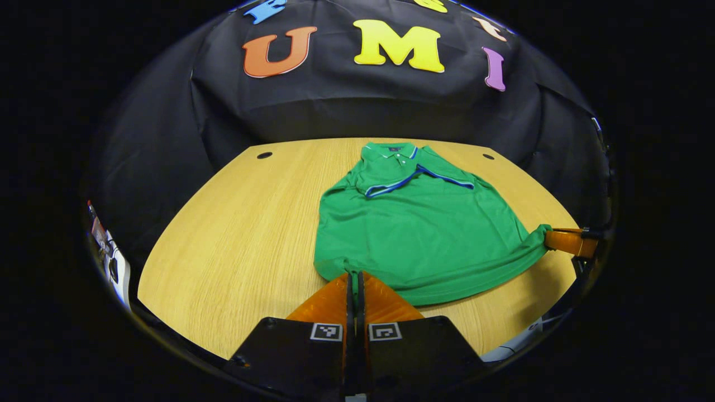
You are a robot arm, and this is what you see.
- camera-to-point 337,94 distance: 50.9 centimeters
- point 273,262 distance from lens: 20.5 centimeters
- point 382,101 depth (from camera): 53.3 centimeters
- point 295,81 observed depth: 46.0 centimeters
